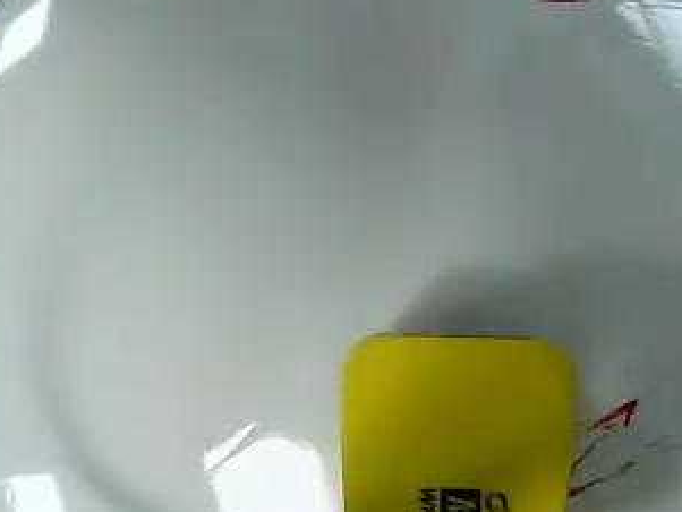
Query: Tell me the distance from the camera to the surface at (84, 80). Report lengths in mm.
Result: 182
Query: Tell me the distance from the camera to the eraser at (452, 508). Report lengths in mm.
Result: 80
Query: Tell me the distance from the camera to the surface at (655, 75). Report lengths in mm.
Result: 127
